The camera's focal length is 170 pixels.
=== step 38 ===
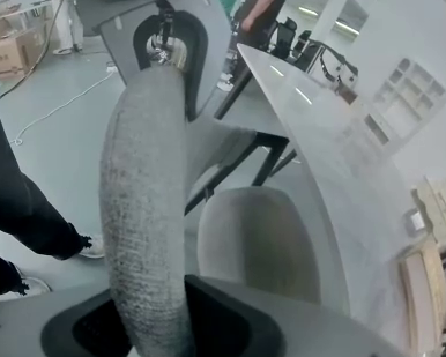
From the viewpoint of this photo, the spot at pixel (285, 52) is 273 cm away.
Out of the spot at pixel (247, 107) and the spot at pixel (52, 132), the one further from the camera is the spot at pixel (247, 107).
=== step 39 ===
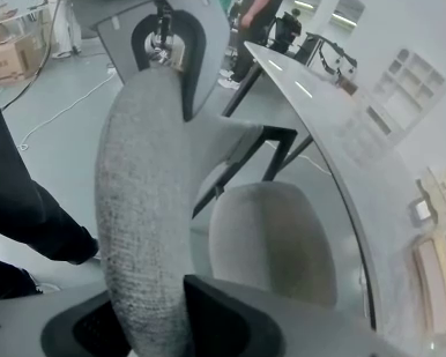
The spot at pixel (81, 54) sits 153 cm from the camera.
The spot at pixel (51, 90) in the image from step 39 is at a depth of 100 cm.
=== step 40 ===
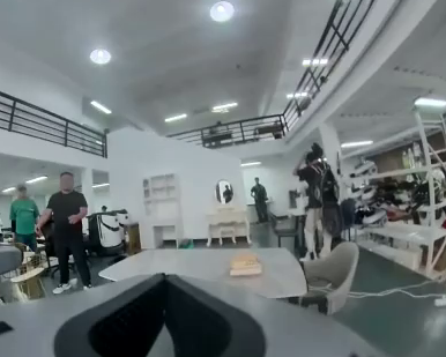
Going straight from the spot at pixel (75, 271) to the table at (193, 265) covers 271 cm.
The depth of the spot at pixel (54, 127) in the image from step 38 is 80 cm.
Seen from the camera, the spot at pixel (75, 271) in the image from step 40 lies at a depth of 199 cm.
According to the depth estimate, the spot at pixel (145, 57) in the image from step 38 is 12 cm from the camera.
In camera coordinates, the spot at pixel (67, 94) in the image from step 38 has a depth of 102 cm.
